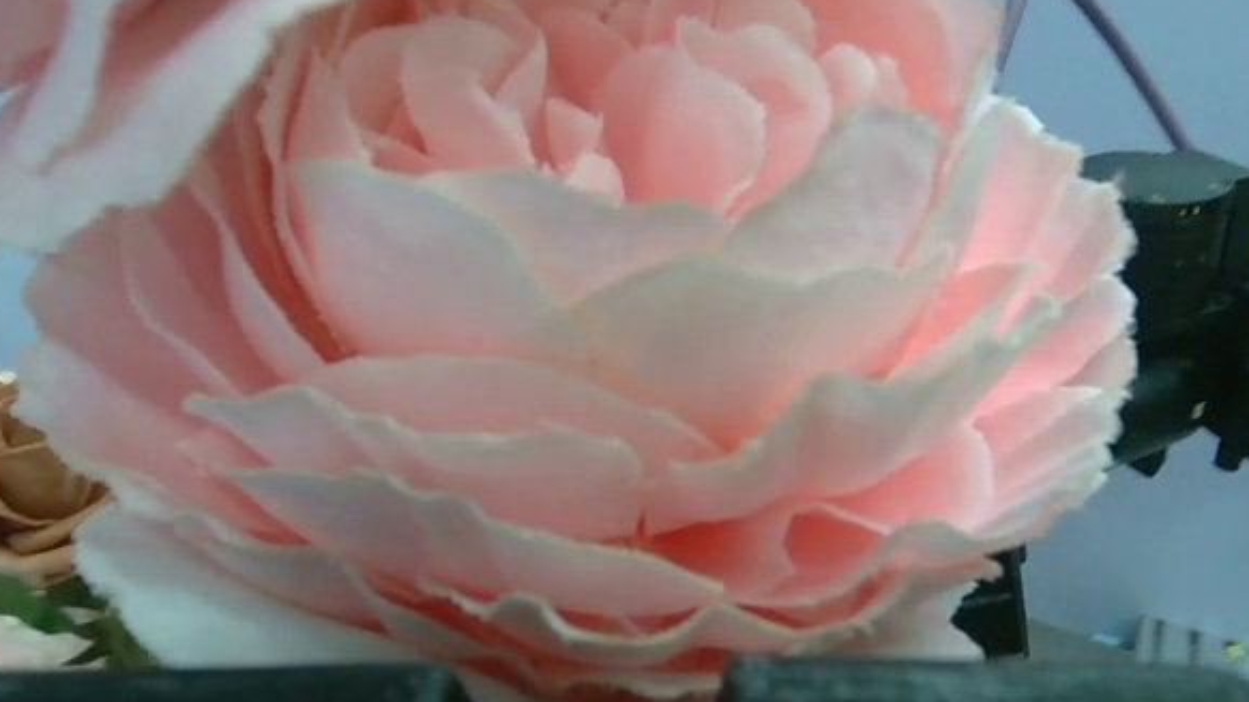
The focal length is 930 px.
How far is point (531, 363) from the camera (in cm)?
7.2
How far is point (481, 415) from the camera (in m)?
0.07
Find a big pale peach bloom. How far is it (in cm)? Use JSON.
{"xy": [582, 370], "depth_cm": 7.2}
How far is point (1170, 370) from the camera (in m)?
0.35
